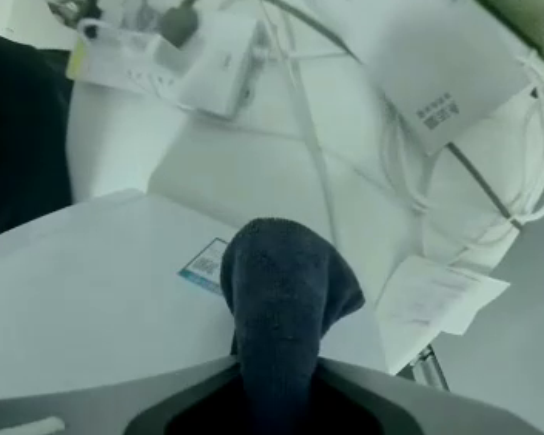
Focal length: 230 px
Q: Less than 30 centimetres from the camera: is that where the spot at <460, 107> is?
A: Yes.
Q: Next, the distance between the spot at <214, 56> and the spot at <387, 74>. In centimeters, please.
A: 15.2 centimetres.
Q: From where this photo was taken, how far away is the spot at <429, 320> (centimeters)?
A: 24.5 centimetres.
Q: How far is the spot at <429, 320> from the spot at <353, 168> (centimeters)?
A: 21.8 centimetres.
